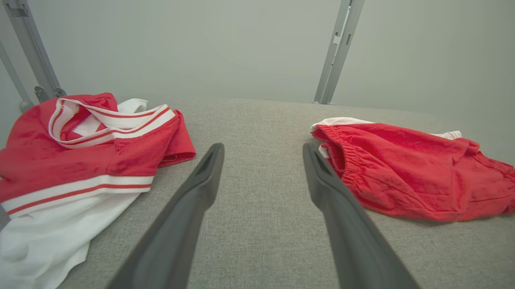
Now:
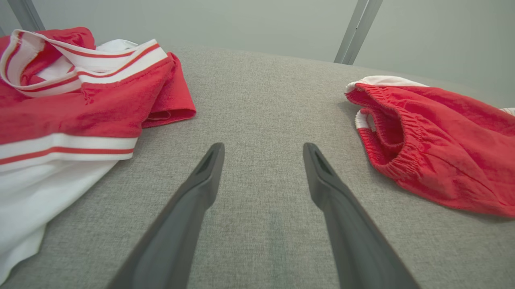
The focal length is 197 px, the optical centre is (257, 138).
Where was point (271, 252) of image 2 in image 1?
[252, 253]
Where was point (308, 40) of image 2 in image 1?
[290, 82]
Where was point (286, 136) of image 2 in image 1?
[264, 168]
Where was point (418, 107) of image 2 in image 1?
[360, 140]
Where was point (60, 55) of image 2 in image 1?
[89, 115]
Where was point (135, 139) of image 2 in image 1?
[152, 177]
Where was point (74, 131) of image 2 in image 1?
[114, 173]
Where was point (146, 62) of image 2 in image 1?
[160, 121]
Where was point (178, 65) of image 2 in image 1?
[181, 118]
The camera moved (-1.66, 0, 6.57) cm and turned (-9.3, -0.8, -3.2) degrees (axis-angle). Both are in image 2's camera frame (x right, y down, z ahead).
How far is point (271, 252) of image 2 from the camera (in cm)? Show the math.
In image 1: (252, 253)
Lens distortion: small
Without the rotation = (252, 253) rotated by (9.3, 0.8, 3.2) degrees = (250, 213)
Disparity in y = 213 - 252 = -39 px
Pixels from centre = 213 - 138 = 75 px
Depth = (focal length × move down - pixels from centre × move ahead) / disparity = (197 × 0 - 75 × 6.57) / (-39) = (0 - 492.75) / (-39) = -492.75 / (-39) = 12.6 cm
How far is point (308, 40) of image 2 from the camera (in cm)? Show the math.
In image 1: (290, 82)
Lens distortion: small
Without the rotation = (290, 82) rotated by (9.3, 0.8, 3.2) degrees = (299, 47)
Disparity in x = 299 - 308 = -9 px, too small to triangulate
Estimated depth ≈ 65.5 cm
